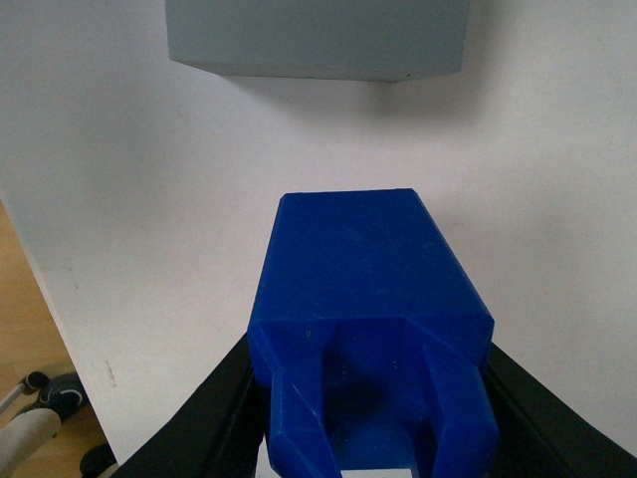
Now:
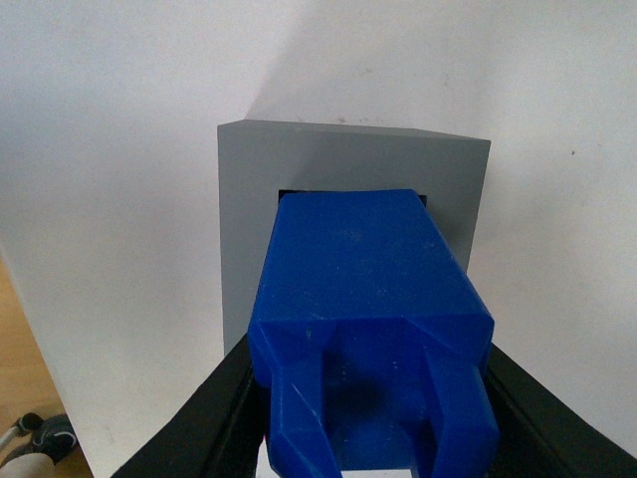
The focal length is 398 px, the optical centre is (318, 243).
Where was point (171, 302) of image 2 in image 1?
[135, 102]
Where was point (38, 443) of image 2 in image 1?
[44, 401]
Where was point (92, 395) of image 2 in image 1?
[51, 224]
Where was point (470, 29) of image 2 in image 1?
out of view
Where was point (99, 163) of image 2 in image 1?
out of view
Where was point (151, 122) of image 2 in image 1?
out of view
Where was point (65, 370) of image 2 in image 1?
[18, 191]
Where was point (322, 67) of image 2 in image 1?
out of view
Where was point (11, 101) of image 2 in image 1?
out of view
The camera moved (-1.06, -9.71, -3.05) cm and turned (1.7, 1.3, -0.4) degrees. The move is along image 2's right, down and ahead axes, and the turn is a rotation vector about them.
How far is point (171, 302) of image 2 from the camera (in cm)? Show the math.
Match in image 1: (135, 102)
Lens distortion: small
With the camera's turn undone = (135, 102) rotated by (-1.7, -1.3, 0.4) degrees = (127, 112)
Shift in y = 112 - 302 = -190 px
Pixels from centre = 112 - 243 = -131 px
Depth = (focal length * move down - pixels from centre * move ahead) / shift = (398 * (-9.71) - (-131) * (-3.05)) / (-190) = (-3864.58 - 399.55) / (-190) = -4264.13 / (-190) = 22.4 cm
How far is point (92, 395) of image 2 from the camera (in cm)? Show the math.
Match in image 1: (51, 224)
Lens distortion: small
With the camera's turn undone = (51, 224) rotated by (-1.7, -1.3, 0.4) degrees = (38, 234)
Shift in y = 234 - 395 = -161 px
Pixels from centre = 234 - 243 = -9 px
Depth = (focal length * move down - pixels from centre * move ahead) / shift = (398 * (-9.71) - (-9) * (-3.05)) / (-161) = (-3864.58 - 27.45) / (-161) = -3892.03 / (-161) = 24.2 cm
